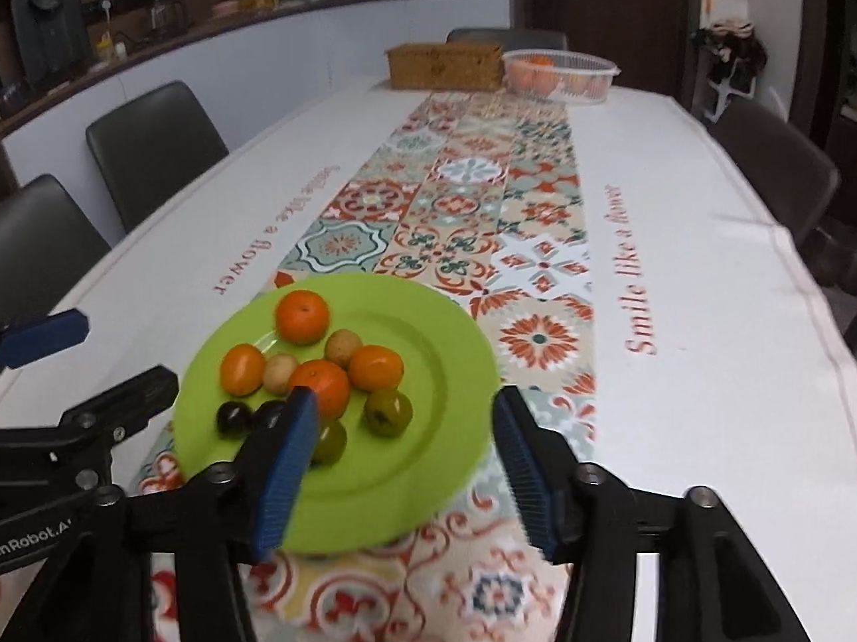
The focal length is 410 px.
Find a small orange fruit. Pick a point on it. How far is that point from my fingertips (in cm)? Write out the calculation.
Where the fingertips would meet: at (408, 396), depth ≈ 12.9 cm
Small orange fruit: at (301, 314), depth ≈ 28.5 cm
Forward = object depth − fingertip depth = 28.5 − 12.9 = 15.6 cm
Right of the fingertips ≈ -7.5 cm
Down from the fingertips ≈ -1.5 cm
Distance = √(forward² + right² + down²) = √(15.6² + (-7.5)² + (-1.5)²) = 17.4 cm
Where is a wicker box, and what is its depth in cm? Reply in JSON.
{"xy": [415, 65], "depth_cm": 82.8}
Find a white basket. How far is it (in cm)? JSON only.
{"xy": [573, 77], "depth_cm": 70.6}
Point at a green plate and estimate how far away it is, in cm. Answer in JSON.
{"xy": [386, 484], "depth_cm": 20.6}
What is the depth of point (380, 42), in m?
1.670
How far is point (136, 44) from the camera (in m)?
1.103
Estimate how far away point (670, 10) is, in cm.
144.6
